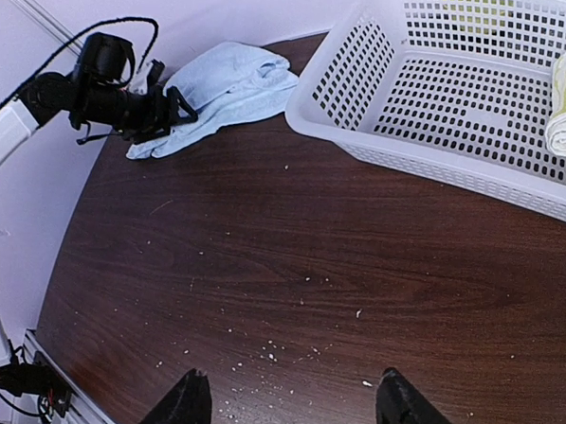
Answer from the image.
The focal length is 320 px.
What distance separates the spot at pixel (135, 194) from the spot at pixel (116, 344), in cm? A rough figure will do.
28 cm.
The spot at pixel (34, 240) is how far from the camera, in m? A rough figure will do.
0.63 m.
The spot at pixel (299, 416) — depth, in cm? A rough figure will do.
27 cm.
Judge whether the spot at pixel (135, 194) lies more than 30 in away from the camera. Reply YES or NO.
NO.
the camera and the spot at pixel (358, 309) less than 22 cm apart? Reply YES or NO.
NO.
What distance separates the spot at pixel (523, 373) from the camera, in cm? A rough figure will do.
19 cm.
